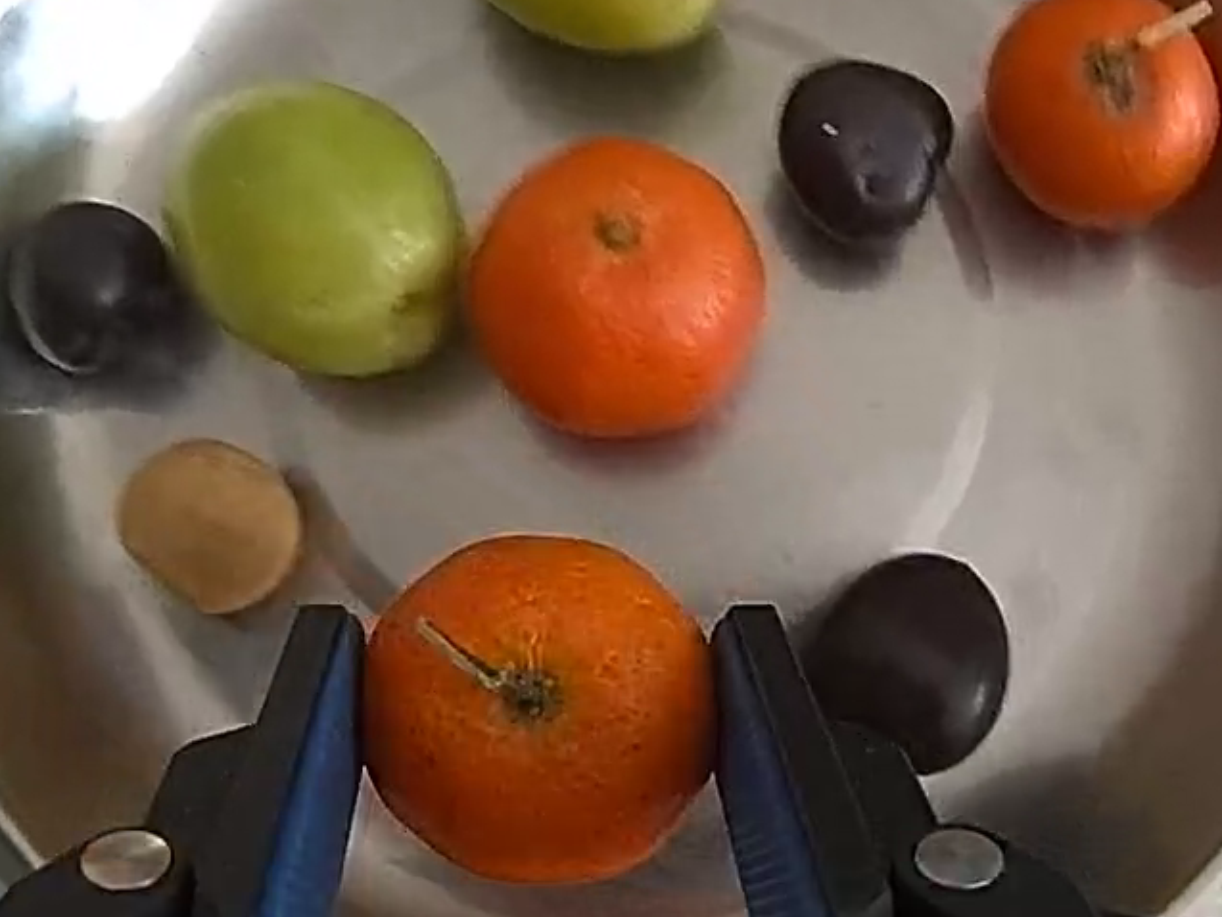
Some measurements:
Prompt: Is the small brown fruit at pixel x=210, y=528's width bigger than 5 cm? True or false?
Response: false

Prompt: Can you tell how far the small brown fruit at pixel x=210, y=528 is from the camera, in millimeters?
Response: Approximately 158 mm.

